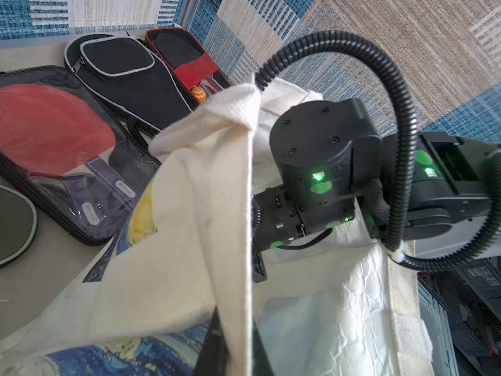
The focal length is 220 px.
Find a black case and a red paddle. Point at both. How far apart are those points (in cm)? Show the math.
Black case: pixel (129, 160), depth ≈ 37.0 cm
Red paddle: pixel (36, 122), depth ≈ 31.8 cm
Gap in the image plane ≈ 12.0 cm
Depth gap = 37.0 − 31.8 = 5.2 cm
Straight-line distance = √(gap in the image plane² + depth gap²) = √(12.0² + 5.2²) = 13.1 cm
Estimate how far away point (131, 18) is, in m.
0.570
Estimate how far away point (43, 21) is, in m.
0.425
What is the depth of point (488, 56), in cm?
43.9
